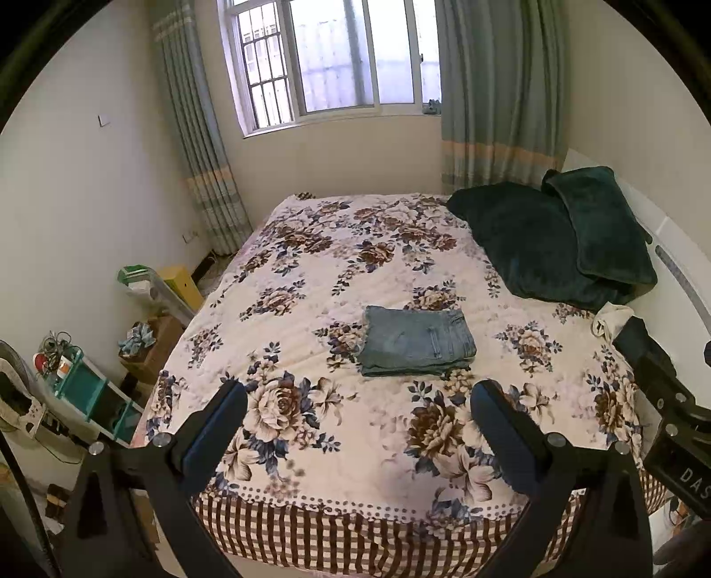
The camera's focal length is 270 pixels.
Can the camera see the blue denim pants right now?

Yep

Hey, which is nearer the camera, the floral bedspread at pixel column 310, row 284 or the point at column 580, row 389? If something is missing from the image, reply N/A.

point at column 580, row 389

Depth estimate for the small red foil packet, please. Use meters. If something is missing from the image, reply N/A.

N/A

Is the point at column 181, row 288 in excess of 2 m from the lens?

Nope

